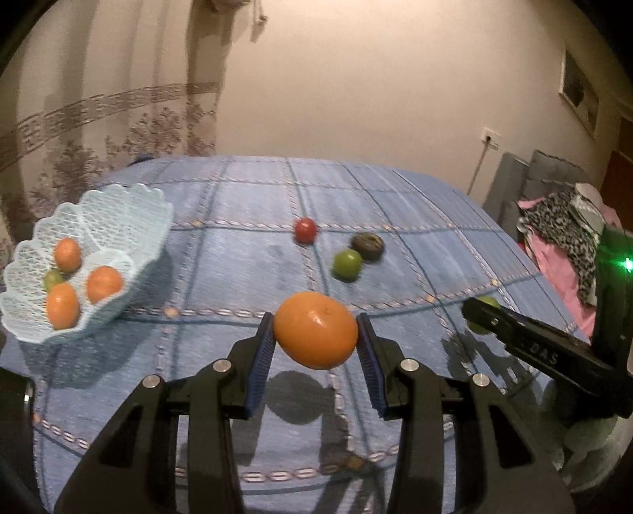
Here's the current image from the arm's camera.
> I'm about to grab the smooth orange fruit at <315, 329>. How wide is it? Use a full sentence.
The breadth of the smooth orange fruit at <315, 329> is about 3.8 cm.
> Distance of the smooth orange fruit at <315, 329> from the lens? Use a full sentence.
The picture puts the smooth orange fruit at <315, 329> at a depth of 10.0 cm.
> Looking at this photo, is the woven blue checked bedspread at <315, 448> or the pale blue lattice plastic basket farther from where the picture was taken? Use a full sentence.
Seen from the camera, of the woven blue checked bedspread and the pale blue lattice plastic basket the further one is the pale blue lattice plastic basket.
